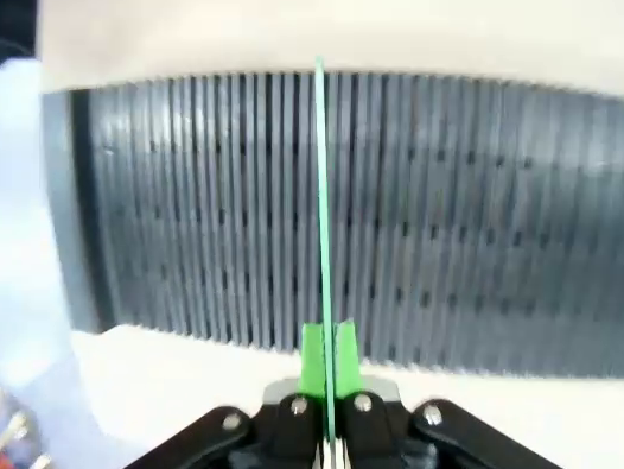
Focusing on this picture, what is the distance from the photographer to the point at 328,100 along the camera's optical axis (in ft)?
0.74

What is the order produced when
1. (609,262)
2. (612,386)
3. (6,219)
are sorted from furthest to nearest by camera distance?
(6,219)
(612,386)
(609,262)

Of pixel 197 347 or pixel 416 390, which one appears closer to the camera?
pixel 416 390

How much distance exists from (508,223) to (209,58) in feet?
0.69

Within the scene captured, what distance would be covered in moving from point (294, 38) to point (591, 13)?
18.2 cm

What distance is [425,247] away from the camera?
0.786ft

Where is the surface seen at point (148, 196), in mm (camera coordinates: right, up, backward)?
(-108, 25, -270)

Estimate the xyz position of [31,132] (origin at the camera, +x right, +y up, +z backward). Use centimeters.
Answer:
(-107.5, 38.5, -137.0)

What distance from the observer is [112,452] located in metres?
1.83

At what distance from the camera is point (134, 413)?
37.2 centimetres

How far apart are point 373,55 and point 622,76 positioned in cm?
15.5

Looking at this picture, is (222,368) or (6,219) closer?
(222,368)

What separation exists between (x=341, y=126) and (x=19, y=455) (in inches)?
124.85

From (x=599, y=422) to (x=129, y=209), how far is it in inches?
15.17

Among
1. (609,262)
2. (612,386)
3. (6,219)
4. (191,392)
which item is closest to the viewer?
(609,262)

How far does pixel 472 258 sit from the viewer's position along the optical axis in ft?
0.77

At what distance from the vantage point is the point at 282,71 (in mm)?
228

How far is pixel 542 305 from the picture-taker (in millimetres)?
232

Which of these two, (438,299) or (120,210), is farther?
(120,210)

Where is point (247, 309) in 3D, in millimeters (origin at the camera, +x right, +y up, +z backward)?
(-43, -49, -280)

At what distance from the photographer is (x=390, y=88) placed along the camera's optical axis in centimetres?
21.7

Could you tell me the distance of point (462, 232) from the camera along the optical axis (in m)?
0.23

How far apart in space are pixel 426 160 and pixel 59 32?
11.62 inches
